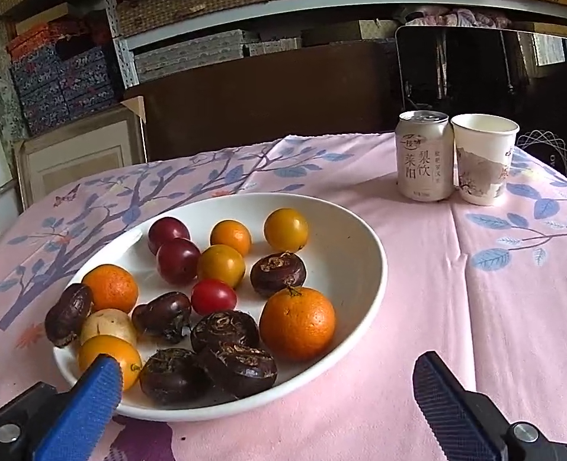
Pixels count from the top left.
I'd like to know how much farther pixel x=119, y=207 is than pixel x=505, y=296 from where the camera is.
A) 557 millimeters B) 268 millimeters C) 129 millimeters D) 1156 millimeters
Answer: B
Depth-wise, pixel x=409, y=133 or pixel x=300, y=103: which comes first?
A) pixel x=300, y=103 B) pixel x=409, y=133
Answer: B
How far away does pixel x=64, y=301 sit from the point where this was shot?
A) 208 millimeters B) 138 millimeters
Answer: A
